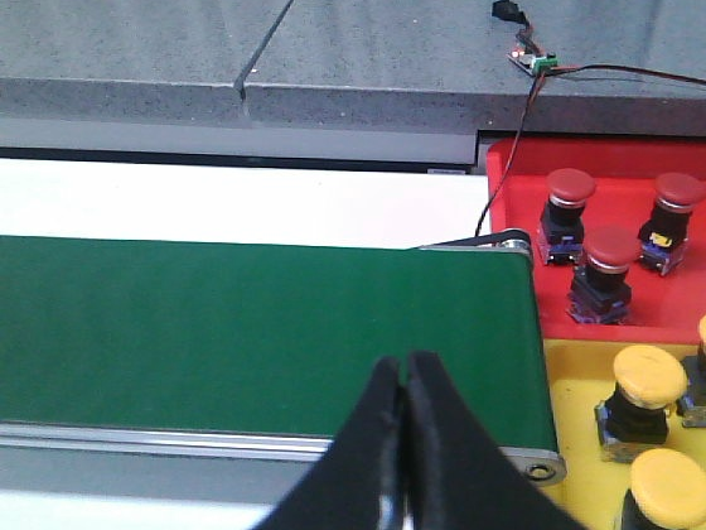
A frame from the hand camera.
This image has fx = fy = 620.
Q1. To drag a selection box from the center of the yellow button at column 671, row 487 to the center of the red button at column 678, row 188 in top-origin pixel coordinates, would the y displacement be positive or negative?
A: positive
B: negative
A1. B

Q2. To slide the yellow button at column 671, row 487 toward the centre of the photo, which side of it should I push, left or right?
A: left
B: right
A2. B

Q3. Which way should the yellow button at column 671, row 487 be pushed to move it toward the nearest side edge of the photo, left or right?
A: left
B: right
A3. B

